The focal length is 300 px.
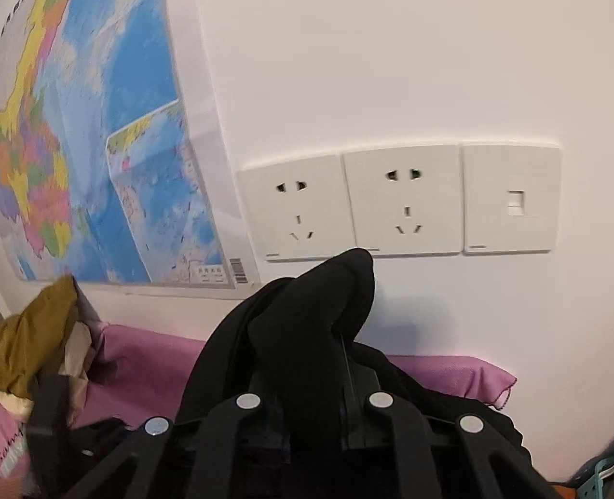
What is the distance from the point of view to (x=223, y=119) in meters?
0.233

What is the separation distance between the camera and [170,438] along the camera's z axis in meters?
0.059

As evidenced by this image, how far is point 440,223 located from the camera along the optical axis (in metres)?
0.225

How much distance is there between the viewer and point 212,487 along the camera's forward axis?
0.140 ft

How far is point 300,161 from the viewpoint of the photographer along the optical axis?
23.3 cm

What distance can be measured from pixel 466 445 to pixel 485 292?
0.739 feet

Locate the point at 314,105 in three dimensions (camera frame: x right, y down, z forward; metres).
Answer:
(0.006, -0.111, 0.211)

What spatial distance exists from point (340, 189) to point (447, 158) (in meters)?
0.089

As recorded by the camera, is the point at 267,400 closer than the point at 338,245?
Yes

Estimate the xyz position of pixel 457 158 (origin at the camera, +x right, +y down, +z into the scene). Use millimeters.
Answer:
(115, -71, 200)

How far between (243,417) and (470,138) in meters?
0.229

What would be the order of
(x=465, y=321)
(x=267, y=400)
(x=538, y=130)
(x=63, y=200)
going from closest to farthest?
1. (x=267, y=400)
2. (x=538, y=130)
3. (x=465, y=321)
4. (x=63, y=200)

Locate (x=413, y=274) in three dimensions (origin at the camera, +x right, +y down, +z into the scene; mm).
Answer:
(93, 21, 250)

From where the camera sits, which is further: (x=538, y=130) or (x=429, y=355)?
(x=429, y=355)

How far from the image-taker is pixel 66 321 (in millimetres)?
379

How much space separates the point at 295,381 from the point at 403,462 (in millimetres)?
43

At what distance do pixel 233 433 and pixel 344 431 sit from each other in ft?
0.093

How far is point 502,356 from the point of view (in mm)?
257

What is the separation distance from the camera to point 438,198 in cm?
21.7

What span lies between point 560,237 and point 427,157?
14.7 cm

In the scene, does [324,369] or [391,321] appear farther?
[391,321]

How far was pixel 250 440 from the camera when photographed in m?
0.062

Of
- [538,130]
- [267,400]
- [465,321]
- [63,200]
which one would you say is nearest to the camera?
[267,400]
